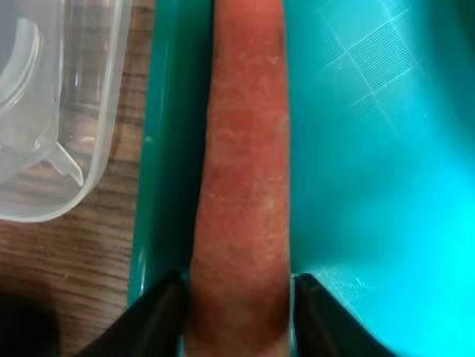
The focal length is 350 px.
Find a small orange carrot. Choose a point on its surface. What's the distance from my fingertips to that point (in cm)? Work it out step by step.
Where the fingertips would meet: at (236, 287), depth ≈ 9.5 cm
Small orange carrot: at (239, 153), depth ≈ 7.9 cm
Forward = object depth − fingertip depth = 7.9 − 9.5 = -1.6 cm
Right of the fingertips ≈ 0.1 cm
Down from the fingertips ≈ -3.6 cm
Straight-line distance = √(forward² + right² + down²) = √((-1.6)² + 0.1² + (-3.6)²) = 3.9 cm
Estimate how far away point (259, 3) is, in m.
0.078
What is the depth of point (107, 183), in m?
0.105
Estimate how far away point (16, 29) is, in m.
0.088
